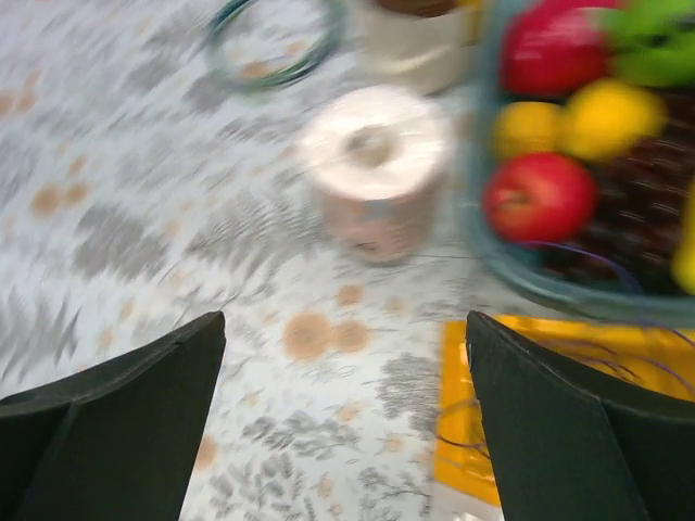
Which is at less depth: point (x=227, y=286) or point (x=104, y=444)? Of the two, point (x=227, y=286) and point (x=104, y=444), the one nearest the camera is point (x=104, y=444).
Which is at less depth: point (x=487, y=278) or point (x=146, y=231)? Of the two, point (x=487, y=278) and point (x=146, y=231), the one nearest the camera is point (x=487, y=278).
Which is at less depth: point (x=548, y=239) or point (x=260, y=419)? Of the two, point (x=548, y=239) and point (x=260, y=419), the one nearest the camera is point (x=548, y=239).
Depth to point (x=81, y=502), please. Relative to the camera, point (x=81, y=502) sits at a depth of 7 cm.
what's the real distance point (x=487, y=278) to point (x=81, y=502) Point (x=487, y=278) and point (x=81, y=502) sit about 36 cm from each other.
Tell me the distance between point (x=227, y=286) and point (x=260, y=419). Straight-line distance, point (x=227, y=286) to point (x=260, y=419): 13 cm.
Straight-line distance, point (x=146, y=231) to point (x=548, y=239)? From point (x=146, y=231) to point (x=548, y=239) it is 40 cm.
